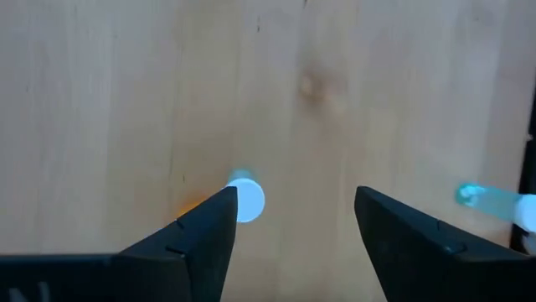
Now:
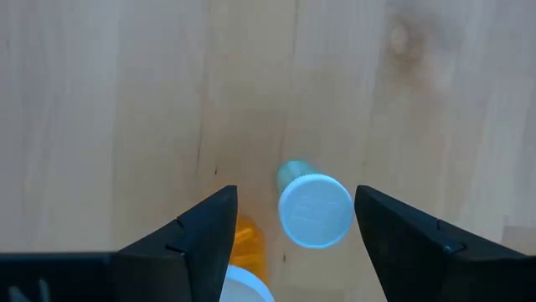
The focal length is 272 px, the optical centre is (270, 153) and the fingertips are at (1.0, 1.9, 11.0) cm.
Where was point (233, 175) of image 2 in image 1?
[195, 182]
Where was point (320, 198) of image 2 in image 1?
[243, 191]
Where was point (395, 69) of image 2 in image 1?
[305, 104]
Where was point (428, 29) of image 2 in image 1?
[327, 78]
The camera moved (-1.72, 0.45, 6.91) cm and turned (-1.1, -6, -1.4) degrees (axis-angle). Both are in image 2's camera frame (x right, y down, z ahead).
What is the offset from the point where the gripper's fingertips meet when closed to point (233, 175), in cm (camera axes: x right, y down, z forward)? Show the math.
Match in image 1: (195, 182)
Lens distortion: small, but the point shifts too little to triangulate reliably
Estimated depth ≈ 15.6 cm
Right of the camera = (x - centre x) × depth / focal length = (233 - 270) × 15.6 / 272 = -2.1 cm
Down from the camera = (y - centre y) × depth / focal length = (175 - 153) × 15.6 / 272 = 1.3 cm
From the fingertips = (right, down, depth) - fingertips = (-2.1, 1.3, 15.6) - (1.0, 1.9, 11.0) = (-3.1, -0.6, 4.6) cm
Between the fingers? no
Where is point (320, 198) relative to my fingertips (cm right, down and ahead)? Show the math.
Match in image 1: (243, 191)
Lens distortion: small
Corrected for the turn = (243, 191) rotated by (1.1, 6, 1.4) degrees = (271, 185)
Disparity in x = 271 - 320 = -49 px
Pixels from centre = 271 - 270 = 1 px
Depth = (focal length × move right - pixels from centre × move ahead) / disparity = (272 × (-1.72) - 1 × 6.91) / (-49) = (-467.84 - 6.91) / (-49) = -474.75 / (-49) = 9.7 cm
Right of the camera = (x - centre x) × depth / focal length = (320 - 270) × 9.7 / 272 = 1.8 cm
Down from the camera = (y - centre y) × depth / focal length = (198 - 153) × 9.7 / 272 = 1.6 cm
From the fingertips = (right, down, depth) - fingertips = (1.8, 1.6, 9.7) - (1.0, 1.9, 11.0) = (0.8, -0.3, -1.3) cm
Between the fingers? yes
